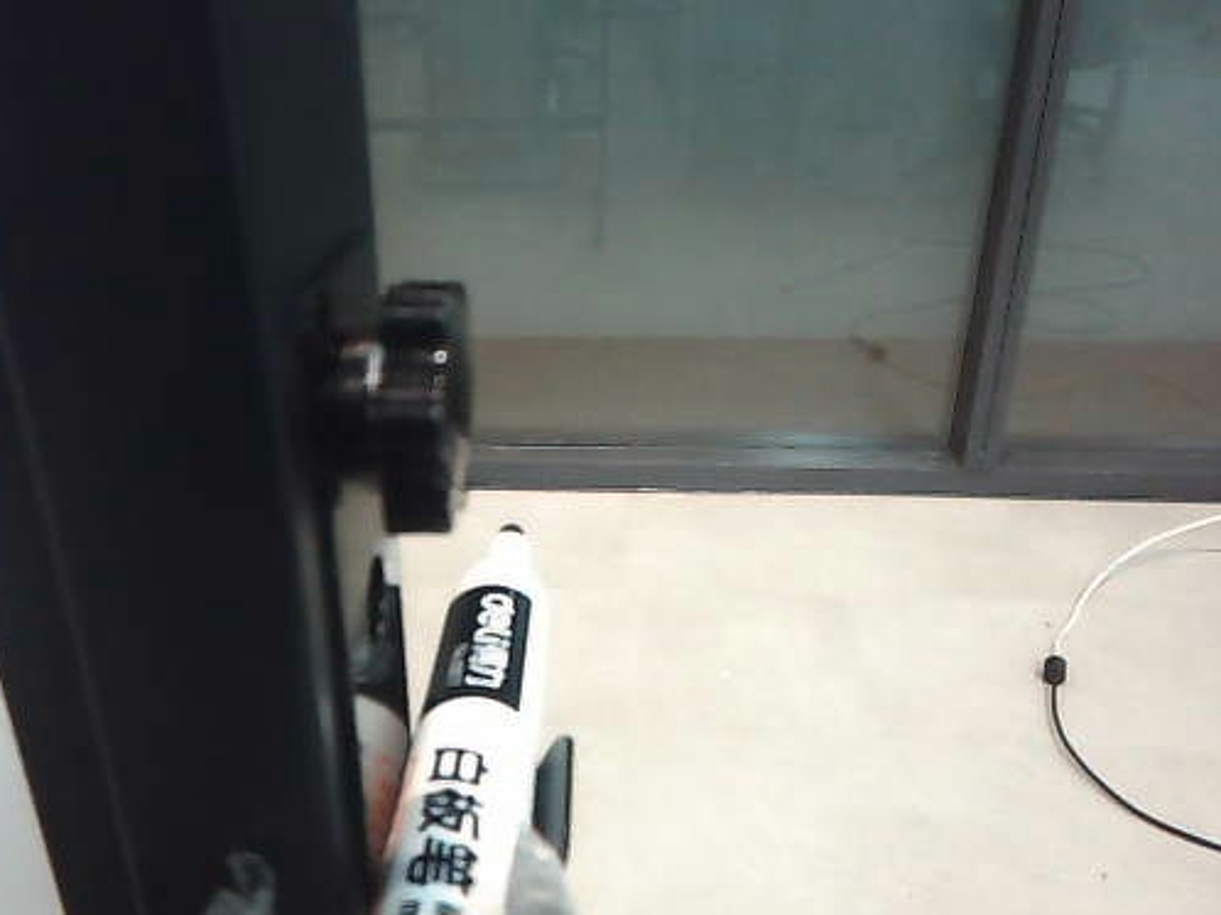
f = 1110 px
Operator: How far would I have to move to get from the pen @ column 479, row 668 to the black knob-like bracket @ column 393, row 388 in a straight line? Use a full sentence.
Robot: The straight-line distance between the pen @ column 479, row 668 and the black knob-like bracket @ column 393, row 388 is 5.6 centimetres.
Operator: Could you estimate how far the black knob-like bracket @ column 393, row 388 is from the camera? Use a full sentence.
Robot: Looking through the camera, the black knob-like bracket @ column 393, row 388 is about 9.0 centimetres away.
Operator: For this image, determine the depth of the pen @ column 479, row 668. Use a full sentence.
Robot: The camera is separated from the pen @ column 479, row 668 by 13.6 centimetres.
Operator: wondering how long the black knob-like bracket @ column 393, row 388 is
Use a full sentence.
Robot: The overall length of the black knob-like bracket @ column 393, row 388 works out to 2.1 centimetres.
